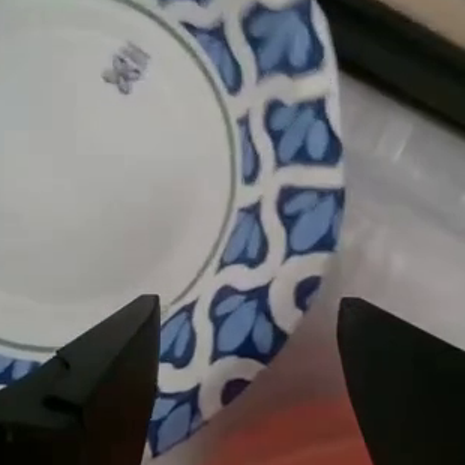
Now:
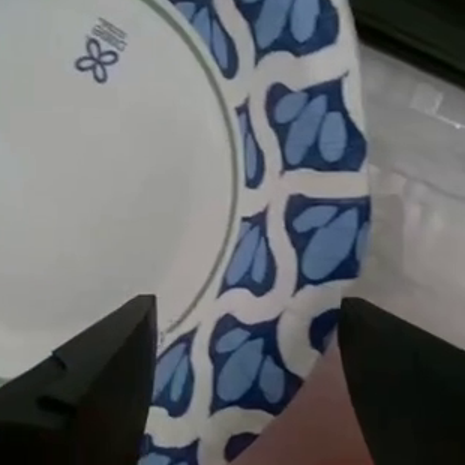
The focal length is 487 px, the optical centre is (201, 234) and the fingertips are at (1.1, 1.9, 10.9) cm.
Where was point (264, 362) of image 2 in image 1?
[257, 319]
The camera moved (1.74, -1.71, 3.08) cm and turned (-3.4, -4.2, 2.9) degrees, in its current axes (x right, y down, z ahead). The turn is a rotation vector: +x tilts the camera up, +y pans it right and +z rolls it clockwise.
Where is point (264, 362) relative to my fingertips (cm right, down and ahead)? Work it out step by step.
In image 1: (257, 319)
Lens distortion: small
With the camera's turn undone = (257, 319) rotated by (3.4, 4.2, -2.9) degrees = (296, 286)
Parallax in y = 286 - 362 = -76 px
Pixels from centre = 286 - 234 = 52 px
Depth = (focal length * move down - pixels from centre * move ahead) / parallax = (487 * (-1.71) - 52 * 3.08) / (-76) = (-832.77 - 160.16) / (-76) = -992.93 / (-76) = 13.1 cm
Right of the camera = (x - centre x) * depth / focal length = (264 - 201) * 13.1 / 487 = 1.7 cm
Down from the camera = (y - centre y) * depth / focal length = (362 - 234) * 13.1 / 487 = 3.4 cm
Offset = (right, down, depth) - fingertips = (1.7, 3.4, 13.1) - (1.1, 1.9, 10.9) = (0.6, 1.5, 2.2) cm
Is that point where the fingertips would close? no
